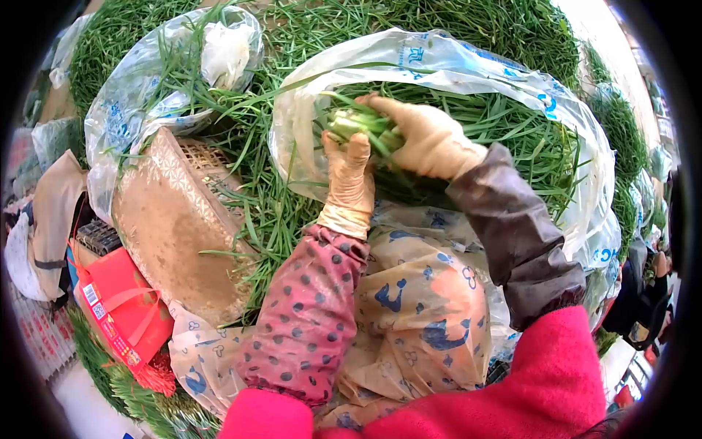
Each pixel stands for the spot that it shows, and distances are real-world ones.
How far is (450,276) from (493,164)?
122mm

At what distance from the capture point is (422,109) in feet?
0.732

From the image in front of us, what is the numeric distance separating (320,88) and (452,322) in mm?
312

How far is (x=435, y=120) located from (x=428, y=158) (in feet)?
0.149

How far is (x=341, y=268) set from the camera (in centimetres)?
24.7

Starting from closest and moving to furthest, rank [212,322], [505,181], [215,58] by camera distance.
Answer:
[505,181]
[215,58]
[212,322]

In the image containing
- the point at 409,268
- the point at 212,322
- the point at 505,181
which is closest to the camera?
the point at 505,181

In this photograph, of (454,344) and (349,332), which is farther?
(349,332)

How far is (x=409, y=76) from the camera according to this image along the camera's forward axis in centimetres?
27.9

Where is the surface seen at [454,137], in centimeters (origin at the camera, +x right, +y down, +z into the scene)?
(11.8, -9.1, 20.9)

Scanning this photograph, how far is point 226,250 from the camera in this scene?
36.9 cm

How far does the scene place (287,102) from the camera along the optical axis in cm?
28.9

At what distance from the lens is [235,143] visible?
1.793 feet

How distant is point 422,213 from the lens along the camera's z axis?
1.192 ft

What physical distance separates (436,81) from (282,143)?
0.246 metres

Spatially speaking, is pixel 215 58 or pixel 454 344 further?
pixel 215 58

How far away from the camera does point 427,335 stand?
0.212m

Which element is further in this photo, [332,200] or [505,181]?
[332,200]

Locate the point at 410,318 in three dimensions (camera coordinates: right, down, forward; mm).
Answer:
(71, 104, 220)

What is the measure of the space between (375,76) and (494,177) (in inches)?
7.86

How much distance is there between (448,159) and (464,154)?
0.064 ft

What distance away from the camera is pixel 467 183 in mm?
201

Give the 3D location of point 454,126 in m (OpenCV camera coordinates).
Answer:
(0.128, -0.111, 0.221)
